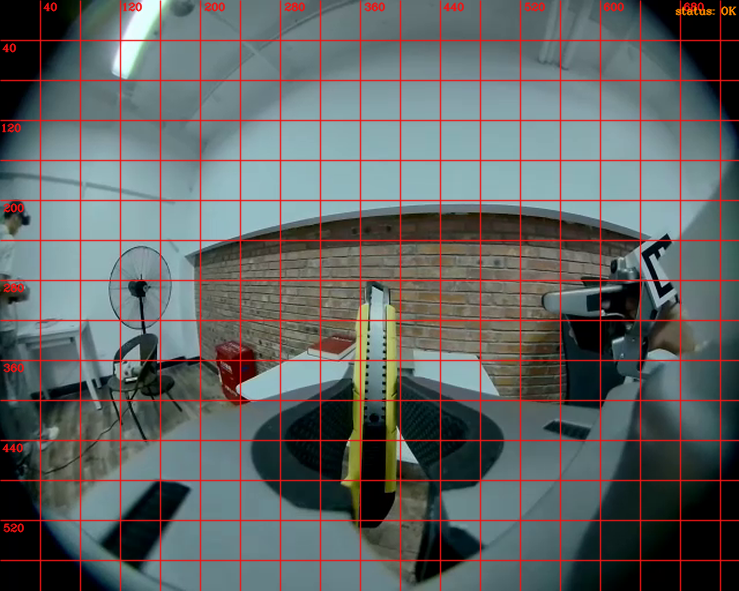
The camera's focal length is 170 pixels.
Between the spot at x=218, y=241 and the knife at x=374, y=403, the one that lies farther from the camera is the spot at x=218, y=241.
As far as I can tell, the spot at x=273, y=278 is 111.4 cm from the camera.
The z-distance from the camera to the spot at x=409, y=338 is 84.1 cm.
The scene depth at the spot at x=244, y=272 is 122.4 cm.
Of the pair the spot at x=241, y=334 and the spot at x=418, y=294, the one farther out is the spot at x=241, y=334.
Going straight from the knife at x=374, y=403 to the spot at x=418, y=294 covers 75.7 cm.
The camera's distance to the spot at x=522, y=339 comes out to 66.1 cm.
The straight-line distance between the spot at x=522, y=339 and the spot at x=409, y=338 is 55.9 cm.
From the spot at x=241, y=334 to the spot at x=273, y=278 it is 62.8 cm.
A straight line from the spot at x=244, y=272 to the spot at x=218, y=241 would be 36.7 cm long.
